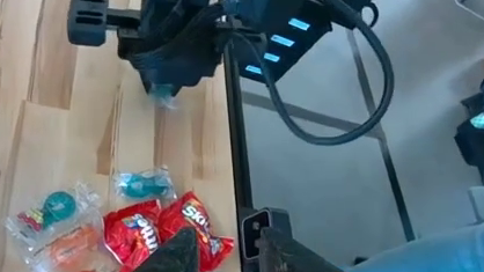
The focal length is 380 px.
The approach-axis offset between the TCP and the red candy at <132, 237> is 7.6 inches.
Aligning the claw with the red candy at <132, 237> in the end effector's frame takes 2.7 inches to the left and 4.0 inches down.
